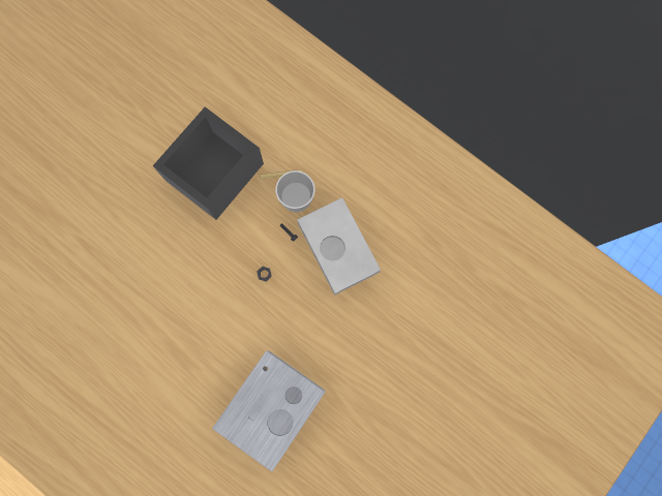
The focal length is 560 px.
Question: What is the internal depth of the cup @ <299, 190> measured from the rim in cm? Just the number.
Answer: 3.1

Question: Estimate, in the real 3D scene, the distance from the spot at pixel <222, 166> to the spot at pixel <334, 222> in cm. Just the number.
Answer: 15.8

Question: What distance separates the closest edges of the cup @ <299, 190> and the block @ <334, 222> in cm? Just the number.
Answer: 0.9

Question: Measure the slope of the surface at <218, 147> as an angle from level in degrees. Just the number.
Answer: 0

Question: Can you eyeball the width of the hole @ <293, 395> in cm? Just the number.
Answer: 1.9

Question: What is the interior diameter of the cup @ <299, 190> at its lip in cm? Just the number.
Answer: 4.3

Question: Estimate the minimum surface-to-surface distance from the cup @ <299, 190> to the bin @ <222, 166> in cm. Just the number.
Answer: 3.6

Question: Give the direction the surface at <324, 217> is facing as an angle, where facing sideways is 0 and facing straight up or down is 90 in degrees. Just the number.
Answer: 90

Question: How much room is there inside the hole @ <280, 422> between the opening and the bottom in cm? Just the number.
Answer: 0.7

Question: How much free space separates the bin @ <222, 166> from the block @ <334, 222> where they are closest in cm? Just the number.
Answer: 8.2

